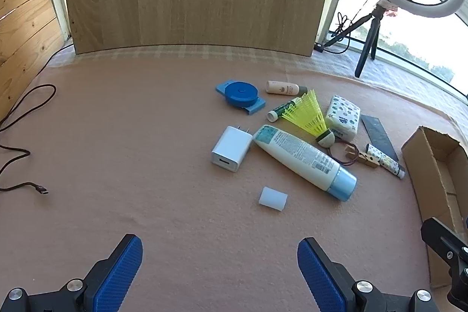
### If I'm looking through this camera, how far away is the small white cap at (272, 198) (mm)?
Depth: 251 millimetres.

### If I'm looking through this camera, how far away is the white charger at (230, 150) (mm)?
Depth: 267 millimetres.

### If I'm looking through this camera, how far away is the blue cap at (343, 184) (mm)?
Depth: 248 millimetres.

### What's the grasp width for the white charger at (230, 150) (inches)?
That'd be about 1.4 inches.

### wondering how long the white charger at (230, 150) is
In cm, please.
5.2 centimetres end to end.

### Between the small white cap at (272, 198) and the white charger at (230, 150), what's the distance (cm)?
Around 7.2 centimetres.

